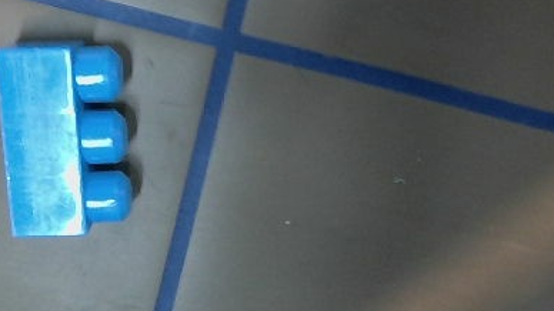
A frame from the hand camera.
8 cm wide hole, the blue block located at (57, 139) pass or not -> Yes
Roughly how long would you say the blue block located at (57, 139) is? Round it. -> Roughly 9 cm
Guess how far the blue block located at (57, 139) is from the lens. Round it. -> Roughly 32 cm
